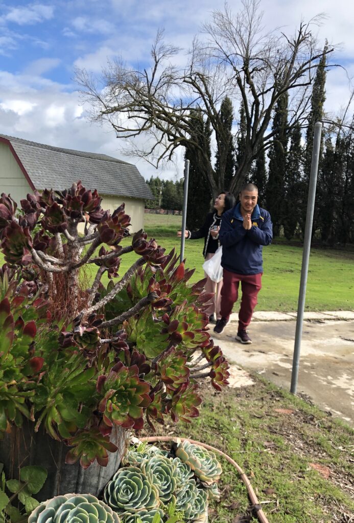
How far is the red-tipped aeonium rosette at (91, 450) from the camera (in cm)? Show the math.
Edge pixels: (69, 448), (117, 448)
Physical size ≈ 14.9 cm
Apparent size = 117 - 69 = 48 px
Focal length ≈ 400 px
Depth = focal length * physical size / apparent size = 400 * 14.9 / 48 = 124.2 cm
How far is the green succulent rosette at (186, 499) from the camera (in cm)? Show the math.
Edge pixels: (192, 479), (185, 517)
Physical size ≈ 16.5 cm
Apparent size = sqrt((192 - 185)^2 + (517 - 479)^2) = 39 px
Depth = focal length * physical size / apparent size = 400 * 16.5 / 39 = 169.2 cm
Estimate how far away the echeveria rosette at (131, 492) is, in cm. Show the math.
Edge pixels: (103, 493), (157, 493)
Physical size ≈ 20.8 cm
Apparent size = 157 - 103 = 54 px
Depth = focal length * physical size / apparent size = 400 * 20.8 / 54 = 154.1 cm
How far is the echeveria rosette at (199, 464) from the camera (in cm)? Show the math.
Edge pixels: (181, 440), (219, 478)
Physical size ≈ 25.5 cm
Apparent size = sqrt((219 - 181)^2 + (478 - 440)^2) = 54 px
Depth = focal length * physical size / apparent size = 400 * 25.5 / 54 = 188.9 cm
